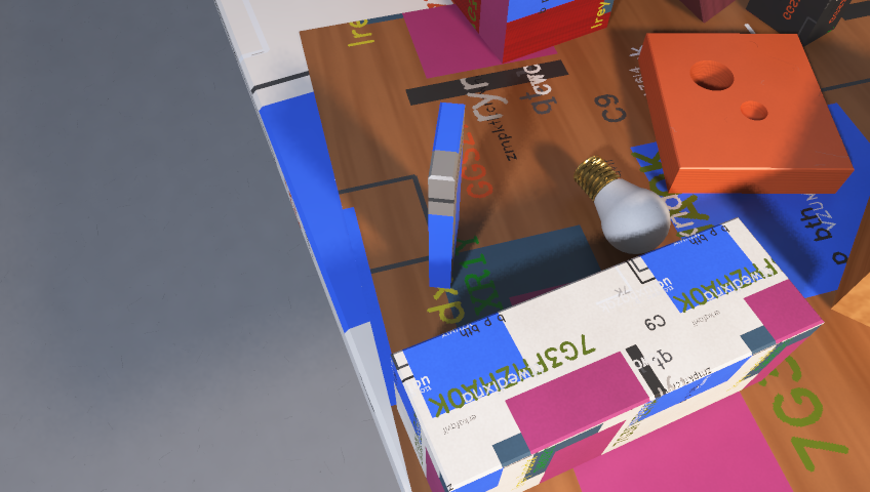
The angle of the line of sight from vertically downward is 33 degrees.
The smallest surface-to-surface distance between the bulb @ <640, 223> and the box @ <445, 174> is 4.7 centimetres.
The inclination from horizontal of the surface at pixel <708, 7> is 90 degrees.
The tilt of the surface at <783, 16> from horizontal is 90 degrees.
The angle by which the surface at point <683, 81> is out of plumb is 90 degrees.
